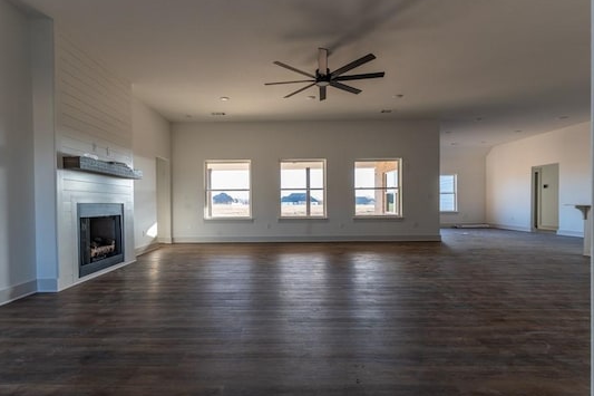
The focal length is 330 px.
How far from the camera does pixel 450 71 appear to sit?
18.0ft

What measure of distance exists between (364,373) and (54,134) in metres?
4.03

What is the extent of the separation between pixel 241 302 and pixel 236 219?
541 cm

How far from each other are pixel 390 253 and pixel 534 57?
3853 mm

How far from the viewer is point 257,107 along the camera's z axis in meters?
7.27

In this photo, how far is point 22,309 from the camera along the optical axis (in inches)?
115

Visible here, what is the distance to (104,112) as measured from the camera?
15.5ft

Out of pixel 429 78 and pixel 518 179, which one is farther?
pixel 518 179

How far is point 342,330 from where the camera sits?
254 centimetres

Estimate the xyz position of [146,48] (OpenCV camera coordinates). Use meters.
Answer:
(-2.03, -2.01, 4.35)

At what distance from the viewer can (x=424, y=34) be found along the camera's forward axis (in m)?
4.21

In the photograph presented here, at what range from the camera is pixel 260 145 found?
861 cm

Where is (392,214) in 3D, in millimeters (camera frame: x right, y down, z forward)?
(2512, 456, 8869)

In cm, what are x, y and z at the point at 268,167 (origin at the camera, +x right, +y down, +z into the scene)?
(-78, -78, 860)

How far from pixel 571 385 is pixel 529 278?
298cm

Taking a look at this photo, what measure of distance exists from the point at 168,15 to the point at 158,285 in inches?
123

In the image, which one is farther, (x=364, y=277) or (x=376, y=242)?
(x=376, y=242)

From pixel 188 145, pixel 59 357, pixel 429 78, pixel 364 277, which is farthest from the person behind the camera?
pixel 188 145

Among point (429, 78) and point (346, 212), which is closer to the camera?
point (429, 78)

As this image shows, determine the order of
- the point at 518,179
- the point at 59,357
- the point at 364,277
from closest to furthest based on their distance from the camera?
the point at 59,357 → the point at 364,277 → the point at 518,179

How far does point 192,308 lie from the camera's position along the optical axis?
3.05 m

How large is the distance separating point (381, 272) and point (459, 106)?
15.5 ft

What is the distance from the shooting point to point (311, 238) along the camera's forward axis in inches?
339
